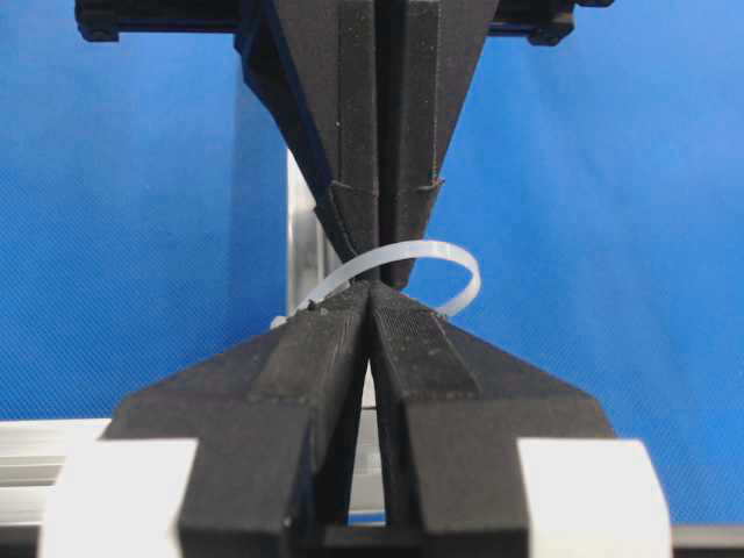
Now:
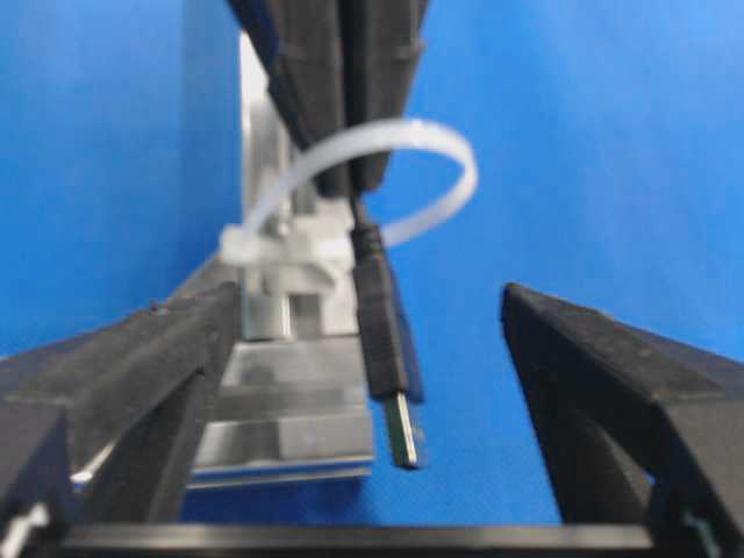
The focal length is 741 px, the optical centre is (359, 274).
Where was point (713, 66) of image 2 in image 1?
[681, 191]
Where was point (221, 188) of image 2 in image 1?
[266, 286]
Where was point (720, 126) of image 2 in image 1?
[687, 241]
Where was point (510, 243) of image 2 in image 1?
[508, 337]
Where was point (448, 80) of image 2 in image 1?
[456, 200]
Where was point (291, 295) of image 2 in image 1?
hidden
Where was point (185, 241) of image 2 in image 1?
[235, 329]
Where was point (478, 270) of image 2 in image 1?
hidden
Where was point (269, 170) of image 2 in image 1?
[308, 272]
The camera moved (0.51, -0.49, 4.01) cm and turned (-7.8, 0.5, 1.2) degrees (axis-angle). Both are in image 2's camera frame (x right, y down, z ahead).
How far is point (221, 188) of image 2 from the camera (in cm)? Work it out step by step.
In image 1: (266, 286)
Lens distortion: small
Without the rotation = (266, 286) rotated by (7.8, -0.5, -1.2) degrees = (258, 187)
Parallax in x = 258 - 221 = 37 px
Pixels from centre = 258 - 359 = -101 px
Depth = (focal length * move right - pixels from centre * move ahead) / parallax = (741 * 0.51 - (-101) * 4.01) / 37 = (377.91 - (-405.01)) / 37 = 782.92 / 37 = 21.2 cm
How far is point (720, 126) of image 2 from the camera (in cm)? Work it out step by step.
In image 1: (687, 241)
Lens distortion: small
Without the rotation = (687, 241) rotated by (7.8, -0.5, -1.2) degrees = (683, 132)
Parallax in x = 683 - 720 = -37 px
Pixels from centre = 683 - 359 = 324 px
Depth = (focal length * move right - pixels from centre * move ahead) / parallax = (741 * 0.51 - 324 * 4.01) / (-37) = (377.91 - 1299.24) / (-37) = -921.33 / (-37) = 24.9 cm
